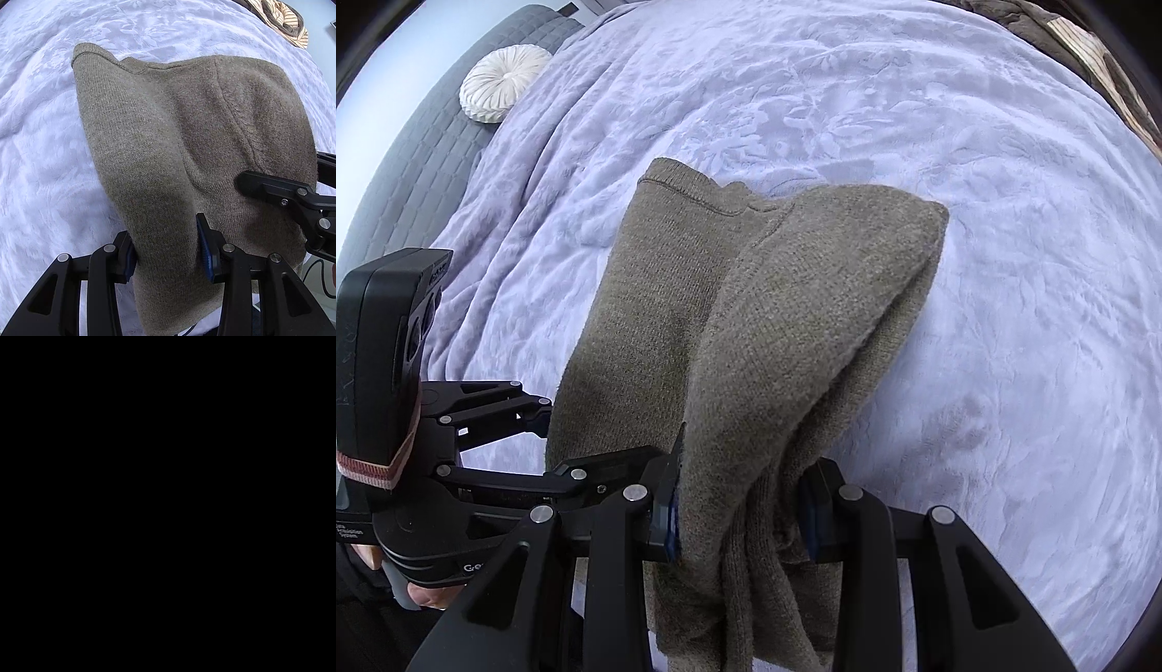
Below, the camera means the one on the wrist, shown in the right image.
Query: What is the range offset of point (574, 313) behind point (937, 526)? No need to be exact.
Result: Around 10 inches.
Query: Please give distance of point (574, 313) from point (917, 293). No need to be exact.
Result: Around 13 inches.
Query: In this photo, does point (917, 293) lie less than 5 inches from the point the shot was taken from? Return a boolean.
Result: True
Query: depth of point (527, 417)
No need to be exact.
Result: Around 6 inches.
